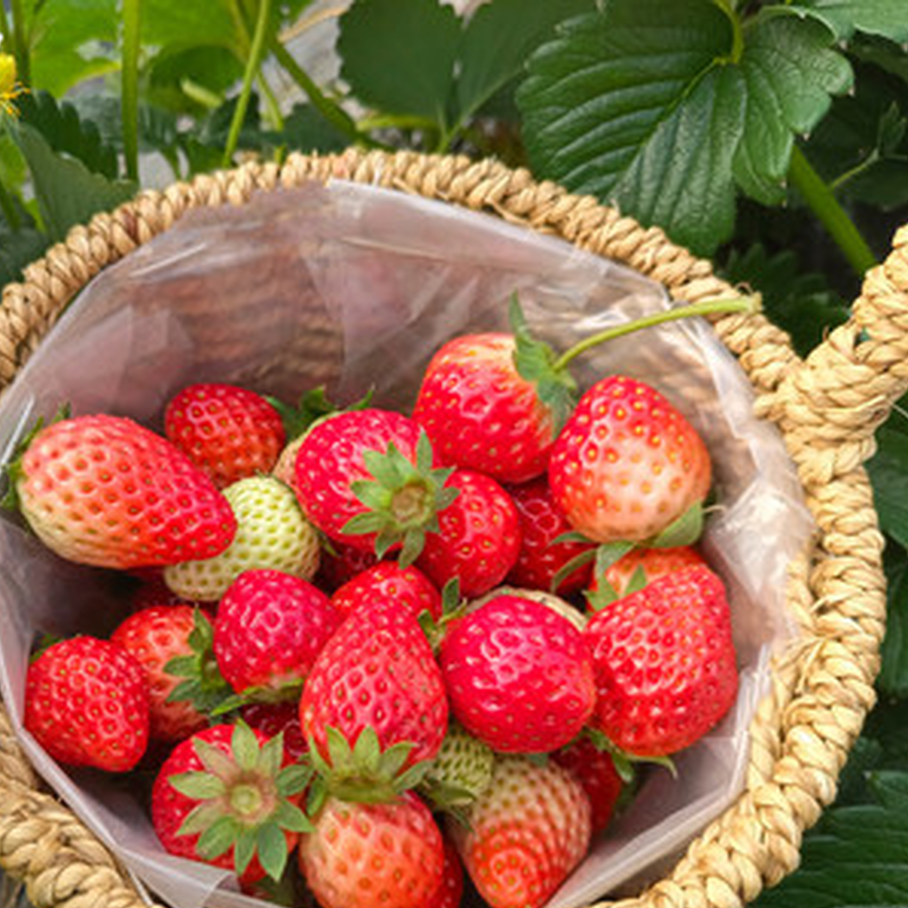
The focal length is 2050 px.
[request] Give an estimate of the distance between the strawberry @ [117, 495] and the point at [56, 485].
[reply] 0.012 meters or so.
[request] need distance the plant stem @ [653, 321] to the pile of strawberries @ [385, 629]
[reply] It comes to 0.090 meters.
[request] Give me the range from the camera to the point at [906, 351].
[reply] It's 0.384 meters away.
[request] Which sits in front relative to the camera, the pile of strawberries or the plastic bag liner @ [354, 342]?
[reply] The pile of strawberries, it seems.
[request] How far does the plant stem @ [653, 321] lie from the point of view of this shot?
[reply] That's 0.428 meters.
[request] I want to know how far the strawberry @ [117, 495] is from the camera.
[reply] I'd say 0.415 meters.
